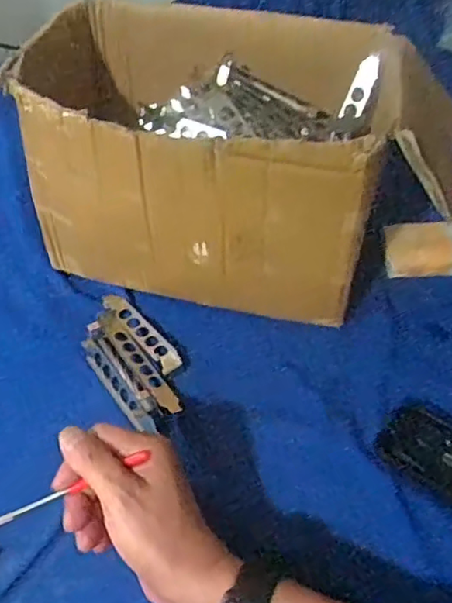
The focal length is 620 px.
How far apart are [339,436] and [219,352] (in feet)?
0.434

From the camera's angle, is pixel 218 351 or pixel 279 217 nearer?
pixel 279 217

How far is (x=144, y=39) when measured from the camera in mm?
612

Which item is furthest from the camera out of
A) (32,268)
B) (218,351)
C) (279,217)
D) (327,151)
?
(32,268)

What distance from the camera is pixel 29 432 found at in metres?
0.496

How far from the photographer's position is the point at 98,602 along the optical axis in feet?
1.312

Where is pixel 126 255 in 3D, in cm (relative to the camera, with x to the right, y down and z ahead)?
(-8.9, -4.1, 55.4)

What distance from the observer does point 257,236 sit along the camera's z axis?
500mm

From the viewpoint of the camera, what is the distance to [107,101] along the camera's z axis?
0.657 m

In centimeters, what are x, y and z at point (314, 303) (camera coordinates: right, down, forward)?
(7.8, 0.2, 54.8)

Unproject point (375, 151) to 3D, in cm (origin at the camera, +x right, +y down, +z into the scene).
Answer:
(10.1, -10.1, 42.6)

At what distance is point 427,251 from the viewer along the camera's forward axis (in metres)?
0.594

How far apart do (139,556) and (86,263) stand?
1.017ft

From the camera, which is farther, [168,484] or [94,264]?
[94,264]

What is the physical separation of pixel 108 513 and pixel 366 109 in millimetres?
410

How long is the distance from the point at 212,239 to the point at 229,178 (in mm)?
66

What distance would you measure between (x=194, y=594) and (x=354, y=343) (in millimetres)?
279

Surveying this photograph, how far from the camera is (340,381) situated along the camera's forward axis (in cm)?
51.5

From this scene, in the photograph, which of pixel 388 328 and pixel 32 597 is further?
pixel 388 328

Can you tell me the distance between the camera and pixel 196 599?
1.161 ft

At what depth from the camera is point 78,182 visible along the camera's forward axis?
1.634 ft

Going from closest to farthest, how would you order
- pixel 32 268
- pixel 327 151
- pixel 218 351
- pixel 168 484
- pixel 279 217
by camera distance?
pixel 168 484 → pixel 327 151 → pixel 279 217 → pixel 218 351 → pixel 32 268

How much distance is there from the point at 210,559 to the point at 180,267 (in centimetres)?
26.4
